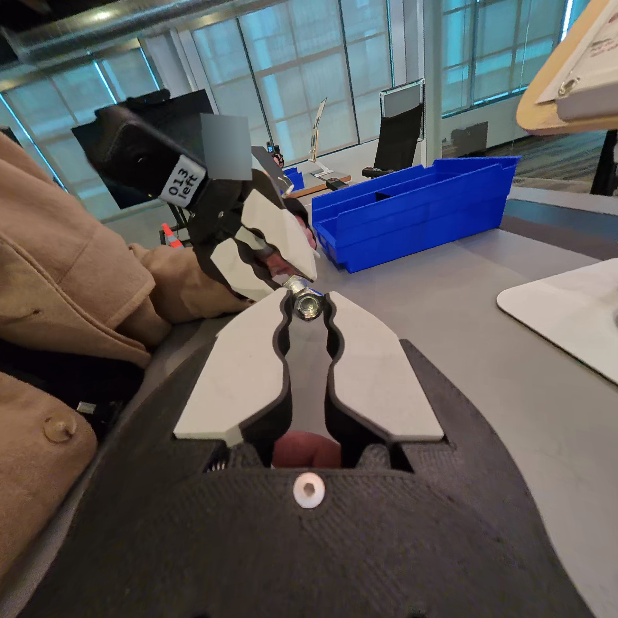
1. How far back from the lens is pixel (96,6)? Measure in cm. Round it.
Around 316 cm.
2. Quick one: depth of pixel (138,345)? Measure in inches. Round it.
About 13 in from the camera.
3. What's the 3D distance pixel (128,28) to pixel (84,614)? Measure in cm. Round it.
Approximately 520 cm.
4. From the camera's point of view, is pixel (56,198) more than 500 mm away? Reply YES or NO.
NO
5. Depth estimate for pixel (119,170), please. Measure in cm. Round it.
Around 18 cm.
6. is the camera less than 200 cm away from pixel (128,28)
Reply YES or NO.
NO
